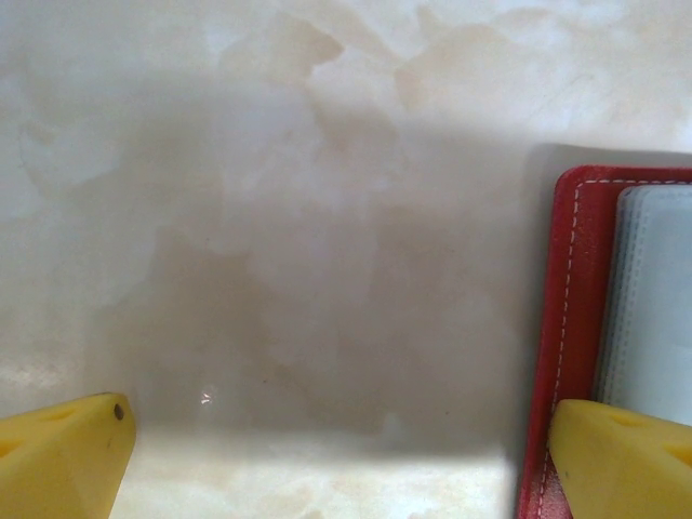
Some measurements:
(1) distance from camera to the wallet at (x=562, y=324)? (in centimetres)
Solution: 9.2
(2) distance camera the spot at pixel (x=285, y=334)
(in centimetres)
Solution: 9.5
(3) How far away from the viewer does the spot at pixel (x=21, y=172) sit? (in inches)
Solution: 3.4
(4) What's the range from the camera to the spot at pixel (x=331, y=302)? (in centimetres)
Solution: 9.4
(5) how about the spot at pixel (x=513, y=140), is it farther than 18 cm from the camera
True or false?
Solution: false
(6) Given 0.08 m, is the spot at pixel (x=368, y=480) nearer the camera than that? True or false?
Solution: false
